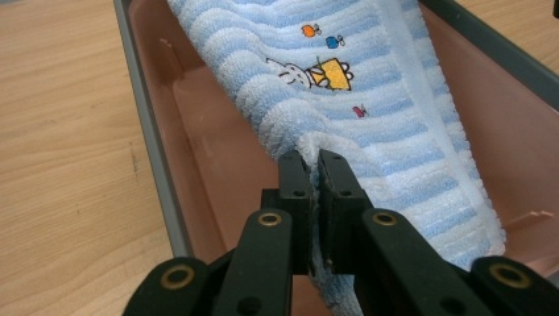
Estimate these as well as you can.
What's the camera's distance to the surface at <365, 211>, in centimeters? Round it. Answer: around 7 centimeters
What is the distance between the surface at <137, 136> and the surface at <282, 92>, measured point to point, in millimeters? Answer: around 165 millimeters
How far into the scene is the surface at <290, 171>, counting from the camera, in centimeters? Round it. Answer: around 9 centimeters
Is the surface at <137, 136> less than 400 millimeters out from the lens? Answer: yes
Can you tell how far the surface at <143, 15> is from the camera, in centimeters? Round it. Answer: around 20 centimeters
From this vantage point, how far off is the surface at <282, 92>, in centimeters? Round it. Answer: around 12 centimeters
